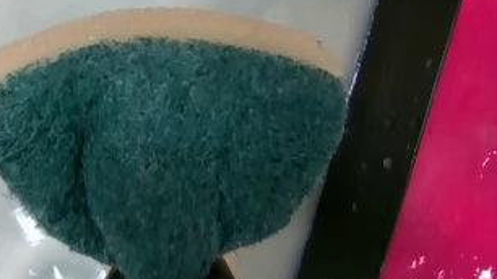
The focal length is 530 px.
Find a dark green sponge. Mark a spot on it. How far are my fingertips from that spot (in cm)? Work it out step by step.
Where the fingertips would meet: at (168, 277), depth ≈ 9.5 cm
Dark green sponge: at (156, 140), depth ≈ 7.6 cm
Ahead = object depth − fingertip depth = 7.6 − 9.5 = -1.9 cm
Right of the fingertips ≈ -0.1 cm
Down from the fingertips ≈ -2.7 cm
Distance = √(ahead² + right² + down²) = √((-1.9)² + (-0.1)² + (-2.7)²) = 3.3 cm
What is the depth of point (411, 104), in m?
0.159
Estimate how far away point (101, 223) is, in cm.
7.8
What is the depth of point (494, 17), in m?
0.201
